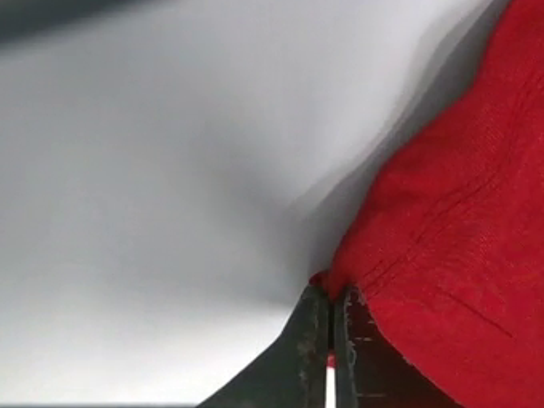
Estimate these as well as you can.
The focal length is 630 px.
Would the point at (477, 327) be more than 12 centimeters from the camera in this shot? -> yes
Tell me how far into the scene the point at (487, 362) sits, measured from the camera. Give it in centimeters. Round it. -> ~18 centimeters
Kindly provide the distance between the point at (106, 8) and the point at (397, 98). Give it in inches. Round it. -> ~2 inches
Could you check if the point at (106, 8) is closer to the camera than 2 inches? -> no
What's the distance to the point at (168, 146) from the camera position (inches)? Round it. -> ~5 inches
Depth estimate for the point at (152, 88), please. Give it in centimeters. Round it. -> ~11 centimeters
